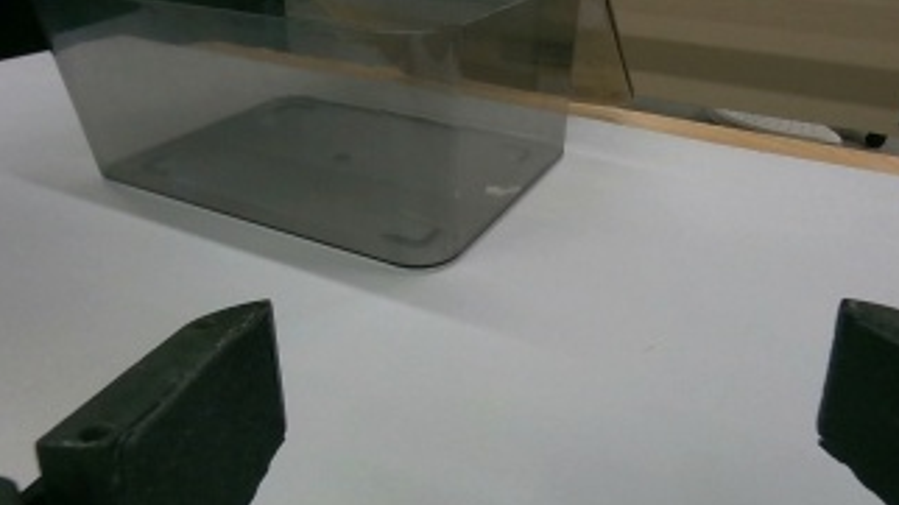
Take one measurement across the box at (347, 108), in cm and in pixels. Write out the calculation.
Physical span ≈ 25.2 cm
Edge pixels: (74, 97), (565, 117)
Apparent span = √((565 - 74)² + (117 - 97)²) = 491 px
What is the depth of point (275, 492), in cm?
16.8
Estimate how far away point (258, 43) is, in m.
0.231
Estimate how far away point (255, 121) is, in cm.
25.4
